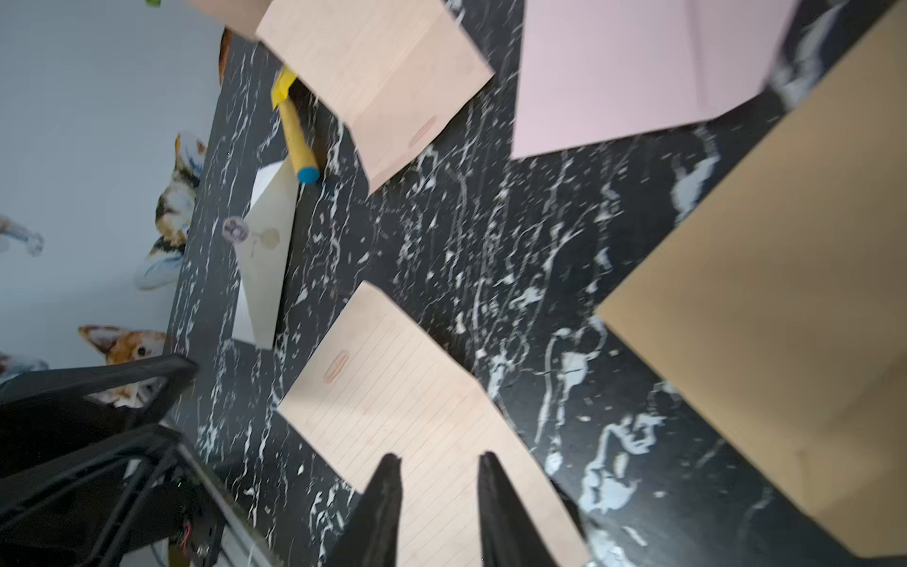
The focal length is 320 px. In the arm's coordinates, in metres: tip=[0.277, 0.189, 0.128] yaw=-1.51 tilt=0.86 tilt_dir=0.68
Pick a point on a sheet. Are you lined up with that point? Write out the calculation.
Sheet: pixel (379, 396)
Where the gripper would land, going straight down: (553, 412)
Gap right in the image ≈ -0.138 m
Gap up in the image ≈ 0.000 m
Image right, in the arm's axes = (cos(yaw), sin(yaw)) = (cos(-1.51), sin(-1.51)) = (0.061, -0.998)
Image up, in the arm's axes = (-sin(yaw), cos(yaw)) = (0.998, 0.061)
Move = gap right × image right + gap up × image up = -0.138 × (0.061, -0.998) + 0.000 × (0.998, 0.061) = (-0.008, 0.138) m
New position = tip + move = (0.277, 0.189) + (-0.008, 0.138) = (0.269, 0.327) m
Length of the move = √((-0.008)² + 0.138²) = 0.138 m
Lined up (within 0.02 m)? 0.138 ≥ 0.02, so no
